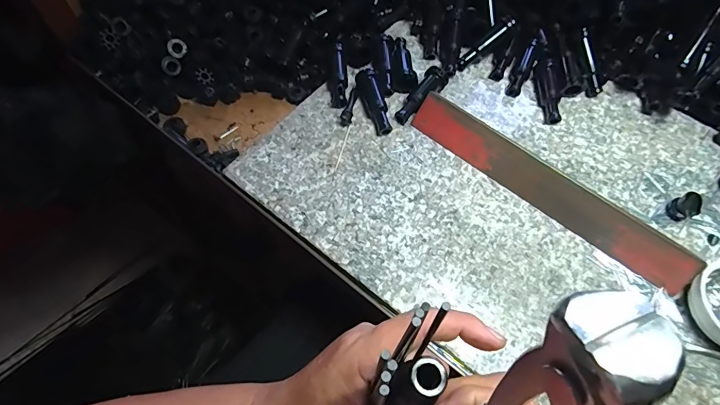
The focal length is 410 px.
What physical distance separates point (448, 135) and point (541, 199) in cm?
10.1

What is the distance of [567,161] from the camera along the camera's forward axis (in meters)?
0.391

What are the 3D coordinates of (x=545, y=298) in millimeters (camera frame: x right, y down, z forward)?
(146, 75, 325)

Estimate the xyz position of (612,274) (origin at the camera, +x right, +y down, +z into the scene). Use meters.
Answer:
(0.207, 0.059, 0.338)

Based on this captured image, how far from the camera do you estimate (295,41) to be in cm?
43.6

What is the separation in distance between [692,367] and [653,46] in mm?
321

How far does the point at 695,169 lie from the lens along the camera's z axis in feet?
1.297

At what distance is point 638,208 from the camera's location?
1.222 ft

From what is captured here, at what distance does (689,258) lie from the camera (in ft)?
1.082

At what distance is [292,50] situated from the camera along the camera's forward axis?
434mm

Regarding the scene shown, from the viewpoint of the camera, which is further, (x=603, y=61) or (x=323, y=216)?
(x=603, y=61)

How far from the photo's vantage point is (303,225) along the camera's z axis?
342mm

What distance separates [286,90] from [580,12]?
0.321 meters

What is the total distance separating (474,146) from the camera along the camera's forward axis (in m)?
0.382

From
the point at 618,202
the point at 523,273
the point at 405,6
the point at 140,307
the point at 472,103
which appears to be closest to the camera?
the point at 523,273

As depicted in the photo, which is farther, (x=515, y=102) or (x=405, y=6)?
(x=405, y=6)

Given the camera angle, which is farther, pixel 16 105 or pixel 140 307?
pixel 140 307

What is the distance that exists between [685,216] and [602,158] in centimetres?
8.4

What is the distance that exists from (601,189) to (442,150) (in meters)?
0.150

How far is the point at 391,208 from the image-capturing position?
13.96 inches

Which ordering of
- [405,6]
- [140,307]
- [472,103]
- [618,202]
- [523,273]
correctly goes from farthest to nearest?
1. [140,307]
2. [405,6]
3. [472,103]
4. [618,202]
5. [523,273]

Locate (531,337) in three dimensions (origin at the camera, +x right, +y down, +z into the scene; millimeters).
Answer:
(129, 101, 308)

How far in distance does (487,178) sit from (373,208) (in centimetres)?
11.2
